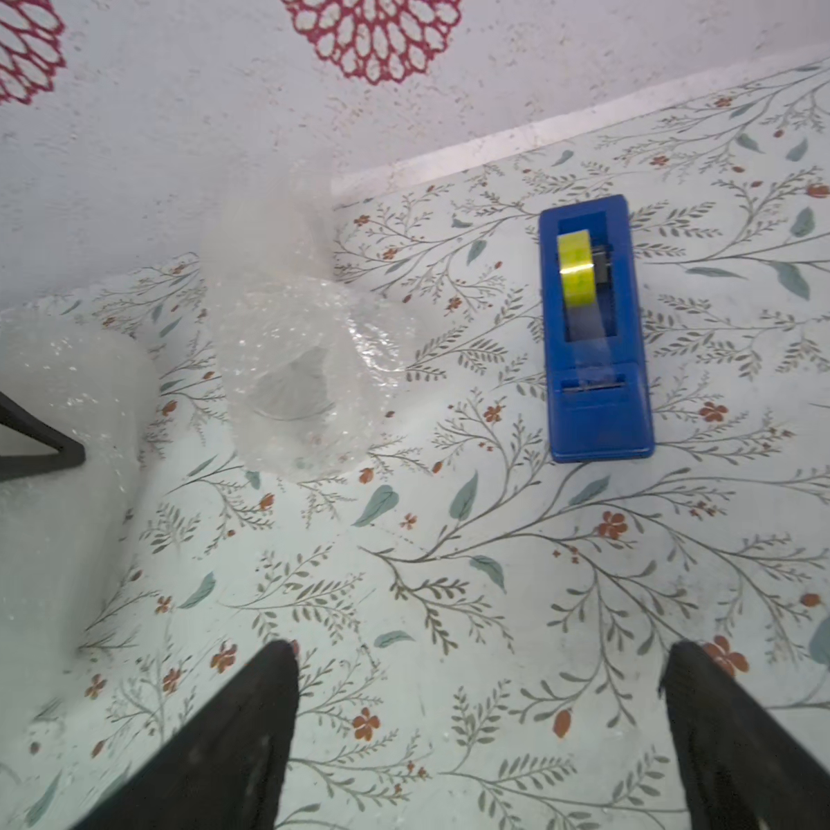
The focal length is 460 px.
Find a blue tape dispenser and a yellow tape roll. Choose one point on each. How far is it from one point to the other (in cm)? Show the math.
Blue tape dispenser: pixel (600, 419), depth ≈ 25.2 cm
Yellow tape roll: pixel (573, 243), depth ≈ 27.2 cm
Difference across the image ≈ 9.6 cm
Depth difference = 27.2 − 25.2 = 2.0 cm
Total distance = √(difference across the image² + depth difference²) = √(9.6² + 2.0²) = 9.8 cm
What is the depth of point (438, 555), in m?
0.283
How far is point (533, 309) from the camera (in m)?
0.365
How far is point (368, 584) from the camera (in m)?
0.285
